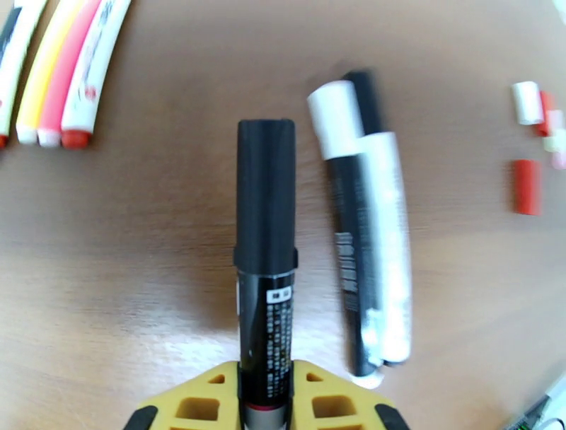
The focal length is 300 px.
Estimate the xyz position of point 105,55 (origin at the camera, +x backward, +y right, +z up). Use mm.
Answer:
(-105, -76, 79)

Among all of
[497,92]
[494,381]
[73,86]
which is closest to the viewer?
[73,86]

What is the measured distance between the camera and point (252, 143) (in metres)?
0.068

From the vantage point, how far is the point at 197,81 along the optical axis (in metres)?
0.121

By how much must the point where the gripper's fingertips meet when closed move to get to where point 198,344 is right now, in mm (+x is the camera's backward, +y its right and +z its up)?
(-40, -36, -8)

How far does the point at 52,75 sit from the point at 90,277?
4.00 inches

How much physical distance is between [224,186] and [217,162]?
0.43 inches

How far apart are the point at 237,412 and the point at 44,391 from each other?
0.157 meters

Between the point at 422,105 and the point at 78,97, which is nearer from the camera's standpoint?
the point at 78,97

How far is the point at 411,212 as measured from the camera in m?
0.139

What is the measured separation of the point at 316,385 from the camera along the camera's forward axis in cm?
7.3

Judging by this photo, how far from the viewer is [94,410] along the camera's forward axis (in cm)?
12.5

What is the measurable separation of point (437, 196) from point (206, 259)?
12.2 centimetres

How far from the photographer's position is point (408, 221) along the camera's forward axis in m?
0.139

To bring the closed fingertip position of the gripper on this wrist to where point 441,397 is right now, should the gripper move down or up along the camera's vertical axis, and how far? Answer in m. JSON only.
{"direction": "down", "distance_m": 0.075}

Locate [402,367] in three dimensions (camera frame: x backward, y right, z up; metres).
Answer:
(-0.146, 0.078, -0.084)

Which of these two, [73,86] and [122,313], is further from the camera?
[122,313]

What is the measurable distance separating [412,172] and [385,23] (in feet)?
0.293

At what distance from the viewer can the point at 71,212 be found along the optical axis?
11.8cm

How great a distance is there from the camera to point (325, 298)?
136mm

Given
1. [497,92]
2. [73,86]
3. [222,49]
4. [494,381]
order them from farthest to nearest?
[494,381]
[497,92]
[222,49]
[73,86]

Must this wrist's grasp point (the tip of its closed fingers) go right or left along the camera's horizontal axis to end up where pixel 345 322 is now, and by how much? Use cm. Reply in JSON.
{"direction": "right", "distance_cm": 3.5}

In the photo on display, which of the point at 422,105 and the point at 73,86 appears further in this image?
the point at 422,105

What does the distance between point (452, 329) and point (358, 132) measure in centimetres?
13.3

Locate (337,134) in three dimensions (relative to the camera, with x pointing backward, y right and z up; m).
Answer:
(-0.118, 0.028, 0.037)

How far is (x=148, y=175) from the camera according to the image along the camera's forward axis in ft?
0.400

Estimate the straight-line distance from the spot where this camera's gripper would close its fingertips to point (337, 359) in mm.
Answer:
62
